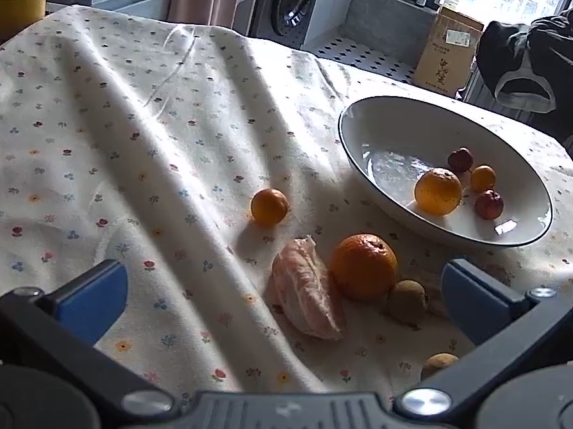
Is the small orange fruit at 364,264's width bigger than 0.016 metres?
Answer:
Yes.
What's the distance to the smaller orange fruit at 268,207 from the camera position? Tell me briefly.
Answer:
Around 0.318 metres.
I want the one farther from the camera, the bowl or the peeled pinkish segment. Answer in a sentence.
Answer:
The bowl, it's more distant.
